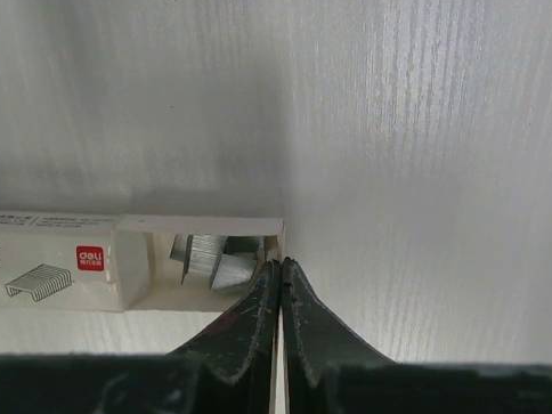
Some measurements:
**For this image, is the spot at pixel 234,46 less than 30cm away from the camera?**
yep

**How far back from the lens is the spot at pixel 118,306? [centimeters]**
14.5cm

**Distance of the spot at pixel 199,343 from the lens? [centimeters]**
8.0cm

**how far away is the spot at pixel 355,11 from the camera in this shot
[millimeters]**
125mm

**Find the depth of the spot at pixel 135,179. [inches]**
5.9in

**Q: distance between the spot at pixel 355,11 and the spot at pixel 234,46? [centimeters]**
3.6cm

